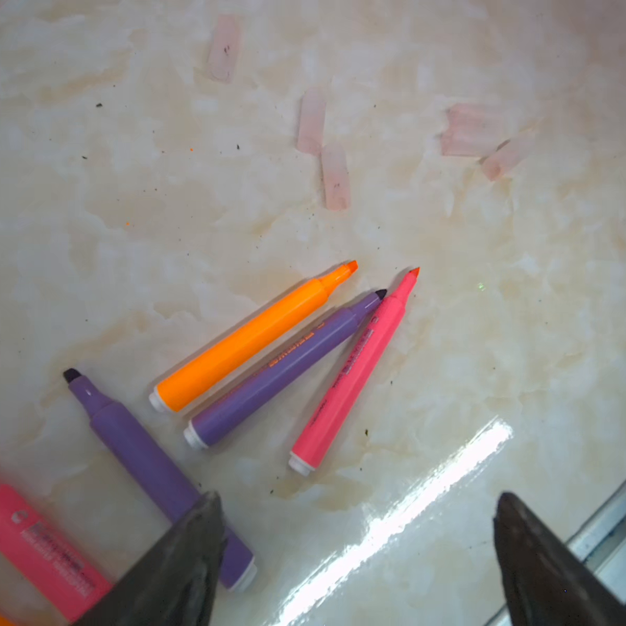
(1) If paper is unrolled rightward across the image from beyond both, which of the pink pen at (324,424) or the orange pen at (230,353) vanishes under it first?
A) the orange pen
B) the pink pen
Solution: A
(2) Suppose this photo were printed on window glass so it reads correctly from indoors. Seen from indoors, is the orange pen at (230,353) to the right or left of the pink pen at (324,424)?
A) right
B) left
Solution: B
